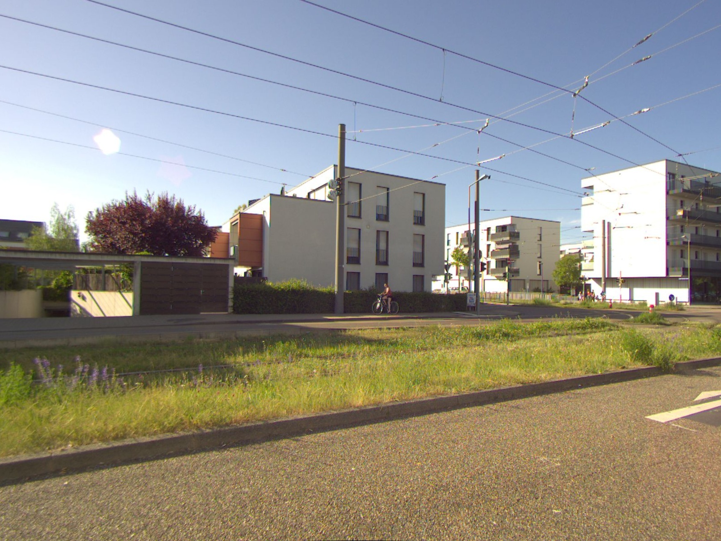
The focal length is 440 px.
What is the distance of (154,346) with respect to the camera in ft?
32.4

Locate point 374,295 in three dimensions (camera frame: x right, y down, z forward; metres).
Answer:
(0.79, 1.38, 25.53)

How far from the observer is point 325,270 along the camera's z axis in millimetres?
28284

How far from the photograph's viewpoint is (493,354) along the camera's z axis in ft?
25.5

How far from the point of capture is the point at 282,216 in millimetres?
26849

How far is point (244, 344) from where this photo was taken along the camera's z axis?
34.8 feet

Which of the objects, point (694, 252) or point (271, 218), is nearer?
point (271, 218)

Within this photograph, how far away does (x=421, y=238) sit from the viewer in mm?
32475

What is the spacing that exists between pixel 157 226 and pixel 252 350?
19950 millimetres

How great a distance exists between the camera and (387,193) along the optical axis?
101 feet

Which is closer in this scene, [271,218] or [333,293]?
[333,293]

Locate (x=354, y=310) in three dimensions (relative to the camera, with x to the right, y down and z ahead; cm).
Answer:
(-33, 212, 2465)

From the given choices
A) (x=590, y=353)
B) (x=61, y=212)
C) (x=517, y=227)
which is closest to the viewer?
(x=590, y=353)

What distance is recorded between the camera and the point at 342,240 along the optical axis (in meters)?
29.0

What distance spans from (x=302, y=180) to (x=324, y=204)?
6065 millimetres

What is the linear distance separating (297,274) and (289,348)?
17.9m

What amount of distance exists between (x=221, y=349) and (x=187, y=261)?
40.7 ft

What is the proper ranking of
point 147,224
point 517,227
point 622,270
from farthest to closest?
1. point 517,227
2. point 622,270
3. point 147,224

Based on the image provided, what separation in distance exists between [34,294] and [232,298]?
21.6 meters

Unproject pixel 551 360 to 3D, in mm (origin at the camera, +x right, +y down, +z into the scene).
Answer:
(3244, 1480, 7523)

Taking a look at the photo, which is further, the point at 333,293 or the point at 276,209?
the point at 276,209

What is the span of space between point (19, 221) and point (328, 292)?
59.2m

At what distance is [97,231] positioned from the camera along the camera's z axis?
1186 inches
